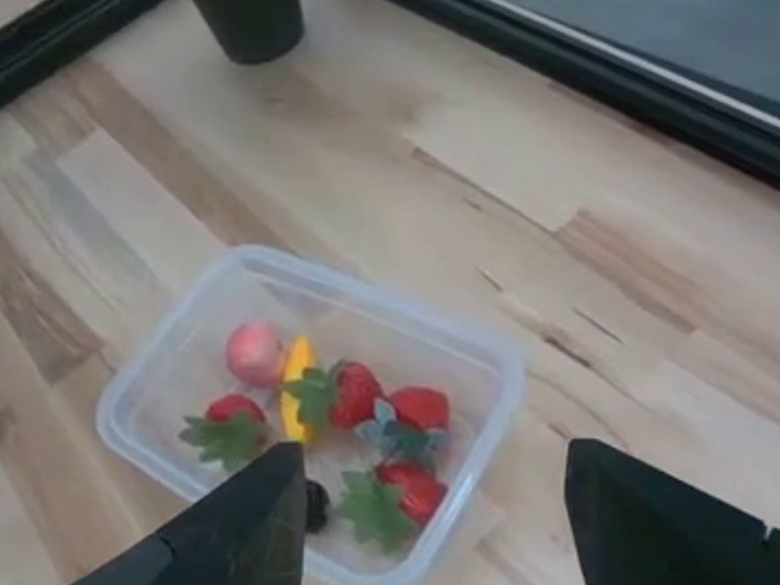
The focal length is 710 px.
Closer to the jaws, the pink fruit or is it the red strawberry @ <418, 402>?
red strawberry
